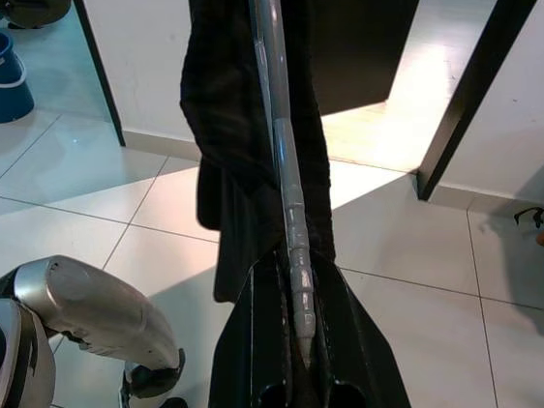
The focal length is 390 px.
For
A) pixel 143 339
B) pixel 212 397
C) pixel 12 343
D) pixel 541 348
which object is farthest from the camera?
pixel 541 348

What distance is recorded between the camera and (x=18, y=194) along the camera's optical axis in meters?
1.114

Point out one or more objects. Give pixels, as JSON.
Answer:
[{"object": "pale hanger rod", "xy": [294, 221]}]

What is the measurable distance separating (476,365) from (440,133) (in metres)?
0.621

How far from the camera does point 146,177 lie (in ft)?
3.931

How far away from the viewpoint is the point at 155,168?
48.27 inches

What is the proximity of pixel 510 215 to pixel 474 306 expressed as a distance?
0.319m

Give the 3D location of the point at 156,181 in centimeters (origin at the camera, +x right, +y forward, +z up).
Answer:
(-35.4, 118.6, 7.0)

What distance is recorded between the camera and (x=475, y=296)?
1.045 meters

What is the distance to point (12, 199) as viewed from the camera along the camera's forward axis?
3.612ft

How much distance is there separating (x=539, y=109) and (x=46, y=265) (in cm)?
110.4

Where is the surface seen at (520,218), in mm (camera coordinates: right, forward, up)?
(719, 1164, -44)

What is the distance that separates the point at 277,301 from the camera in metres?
0.075

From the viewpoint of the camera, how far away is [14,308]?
1.122ft

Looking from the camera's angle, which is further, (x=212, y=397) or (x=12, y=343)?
(x=12, y=343)

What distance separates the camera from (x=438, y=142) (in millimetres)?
1159

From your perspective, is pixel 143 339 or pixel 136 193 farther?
pixel 136 193

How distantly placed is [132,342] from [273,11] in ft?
1.697
